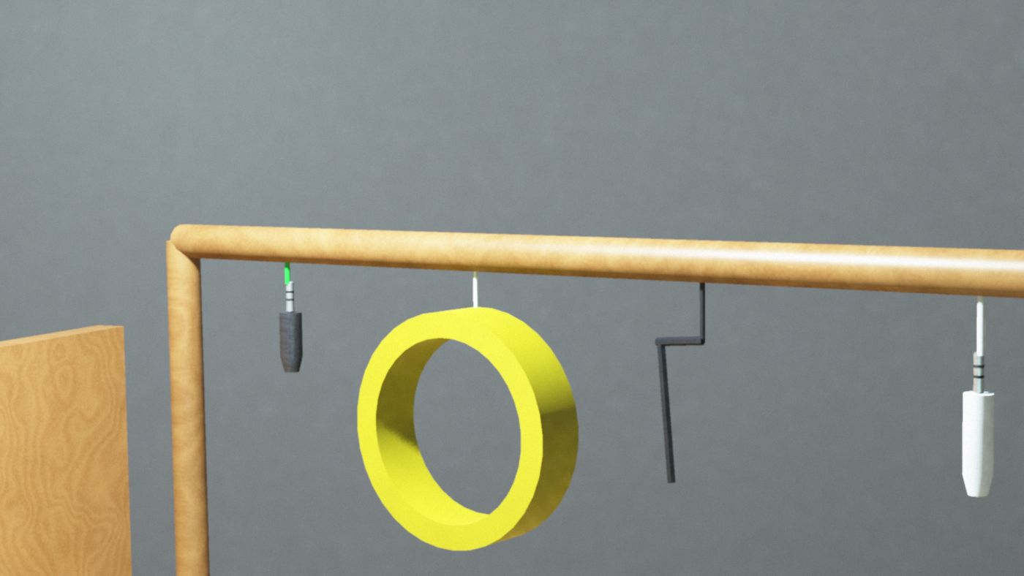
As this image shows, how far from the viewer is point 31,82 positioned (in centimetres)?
357.8

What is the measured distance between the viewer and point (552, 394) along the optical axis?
69.9 centimetres

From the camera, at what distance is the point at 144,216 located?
3635 millimetres

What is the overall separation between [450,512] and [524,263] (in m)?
0.111

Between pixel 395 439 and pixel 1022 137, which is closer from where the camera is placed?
pixel 395 439

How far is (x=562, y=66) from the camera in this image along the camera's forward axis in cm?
374.5

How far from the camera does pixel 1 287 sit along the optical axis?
3.602m

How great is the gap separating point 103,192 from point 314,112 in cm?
45.6

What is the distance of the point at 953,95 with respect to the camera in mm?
3886

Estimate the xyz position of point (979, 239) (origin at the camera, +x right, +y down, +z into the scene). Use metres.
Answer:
(1.025, -0.107, 3.923)

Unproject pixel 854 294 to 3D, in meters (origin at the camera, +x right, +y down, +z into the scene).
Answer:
(0.744, 0.015, 3.888)

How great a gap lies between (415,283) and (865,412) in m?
1.031

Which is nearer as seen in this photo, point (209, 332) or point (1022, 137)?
point (209, 332)

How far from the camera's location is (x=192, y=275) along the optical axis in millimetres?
841

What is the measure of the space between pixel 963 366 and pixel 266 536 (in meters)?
1.559

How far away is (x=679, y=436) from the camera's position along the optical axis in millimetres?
3852

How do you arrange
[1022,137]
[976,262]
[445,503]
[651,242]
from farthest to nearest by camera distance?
[1022,137]
[445,503]
[651,242]
[976,262]

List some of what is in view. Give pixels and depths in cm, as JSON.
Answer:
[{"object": "hex key", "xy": [665, 395], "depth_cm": 67.8}]
